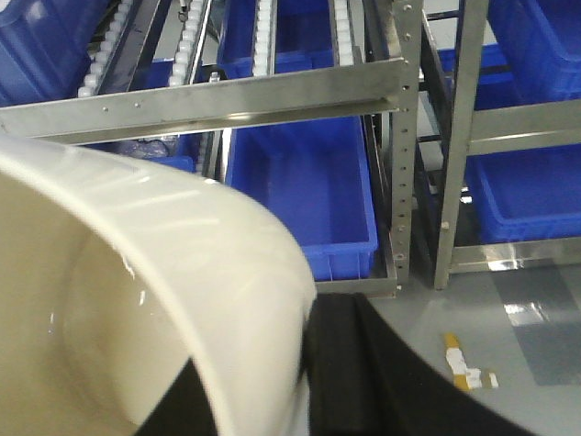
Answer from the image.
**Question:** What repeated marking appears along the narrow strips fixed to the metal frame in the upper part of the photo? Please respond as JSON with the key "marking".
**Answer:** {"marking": "rows of small, pale, rounded shapes"}

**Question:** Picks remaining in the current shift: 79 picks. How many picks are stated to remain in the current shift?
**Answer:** There are 79 picks remaining in the current shift.

**Question:** depth from camera for the spot at (x=135, y=301)
Answer in centimetres. Number only.
**Answer:** 16.8

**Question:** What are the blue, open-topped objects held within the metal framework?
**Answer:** Plastic storage bins

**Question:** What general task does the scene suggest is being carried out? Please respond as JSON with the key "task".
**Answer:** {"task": "handling or picking items at a storage rack"}

**Question:** Kindly provide the distance between the small yellow-white scrap at (x=458, y=364) and the spot at (x=135, y=301). Answer in centimetres. Number only.
**Answer:** 109.4

